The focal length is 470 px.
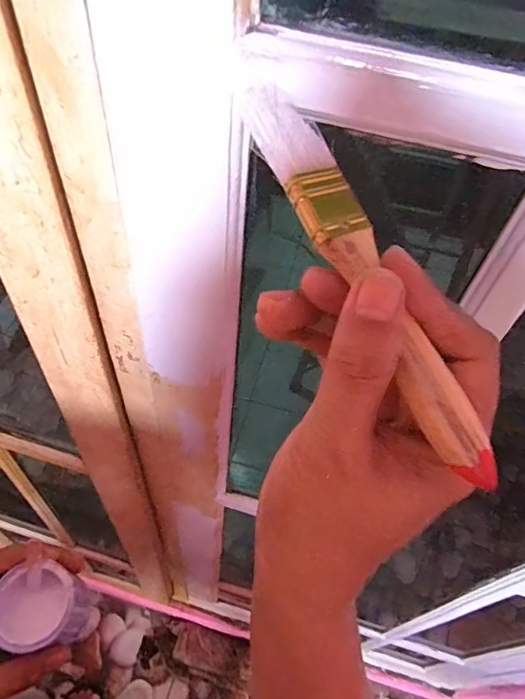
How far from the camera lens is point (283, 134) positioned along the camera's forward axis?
0.174 metres

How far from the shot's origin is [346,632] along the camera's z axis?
0.645 feet

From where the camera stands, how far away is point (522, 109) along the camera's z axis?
177 mm

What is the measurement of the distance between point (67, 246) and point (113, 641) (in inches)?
50.59

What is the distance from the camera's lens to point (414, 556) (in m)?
1.386

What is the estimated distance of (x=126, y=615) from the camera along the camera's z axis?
1.259 meters

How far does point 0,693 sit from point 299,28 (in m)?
0.422

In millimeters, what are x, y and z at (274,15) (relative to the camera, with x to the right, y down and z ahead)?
(5, -127, 179)

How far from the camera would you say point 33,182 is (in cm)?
25.1

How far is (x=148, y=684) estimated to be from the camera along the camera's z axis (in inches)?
46.15

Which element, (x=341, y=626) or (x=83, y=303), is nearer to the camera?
(x=341, y=626)

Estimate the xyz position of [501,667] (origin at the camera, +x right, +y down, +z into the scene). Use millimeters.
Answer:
(437, 584, 871)

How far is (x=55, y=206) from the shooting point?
26.3cm

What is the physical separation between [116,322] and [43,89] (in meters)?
0.162

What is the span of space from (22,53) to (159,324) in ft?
0.566

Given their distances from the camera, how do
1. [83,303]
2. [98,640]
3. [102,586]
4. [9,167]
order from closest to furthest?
[9,167]
[83,303]
[102,586]
[98,640]

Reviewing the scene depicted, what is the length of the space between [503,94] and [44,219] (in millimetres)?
237

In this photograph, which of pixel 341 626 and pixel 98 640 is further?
pixel 98 640

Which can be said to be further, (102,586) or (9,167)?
(102,586)

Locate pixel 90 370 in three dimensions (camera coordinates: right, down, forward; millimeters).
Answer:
(-143, 17, 388)

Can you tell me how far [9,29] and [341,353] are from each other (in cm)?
19.4

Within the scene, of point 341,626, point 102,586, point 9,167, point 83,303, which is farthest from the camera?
point 102,586

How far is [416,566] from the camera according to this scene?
137.6cm
